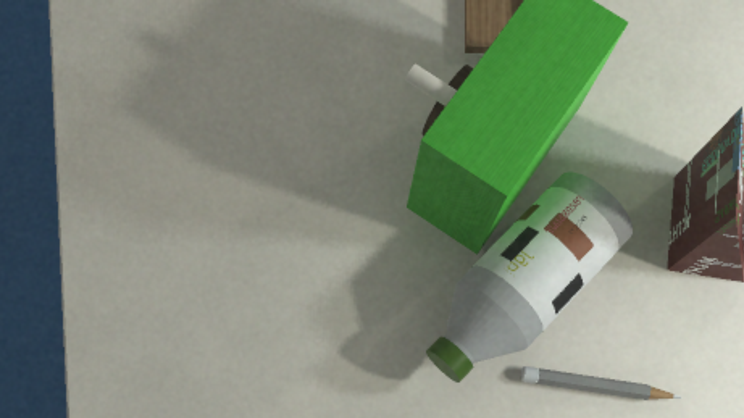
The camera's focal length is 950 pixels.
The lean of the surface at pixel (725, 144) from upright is 0°.
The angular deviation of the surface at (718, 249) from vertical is 0°.
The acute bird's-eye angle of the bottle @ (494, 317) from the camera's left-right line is 46°.
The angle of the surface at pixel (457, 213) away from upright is 0°.
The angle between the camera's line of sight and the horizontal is 71°.
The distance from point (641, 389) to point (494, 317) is 5 inches.
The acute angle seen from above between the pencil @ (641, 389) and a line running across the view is 8°.
